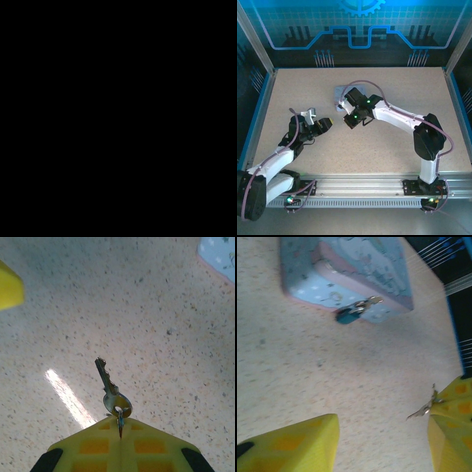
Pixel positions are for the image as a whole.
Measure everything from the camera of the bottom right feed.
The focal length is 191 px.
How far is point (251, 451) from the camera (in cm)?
6.0
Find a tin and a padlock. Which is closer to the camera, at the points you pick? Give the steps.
Tin: at (365, 266), depth ≈ 21.4 cm
Padlock: at (348, 314), depth ≈ 24.7 cm
Compare the depths: 21.4 < 24.7
Answer: tin
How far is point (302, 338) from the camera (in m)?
0.212
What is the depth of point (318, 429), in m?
0.074
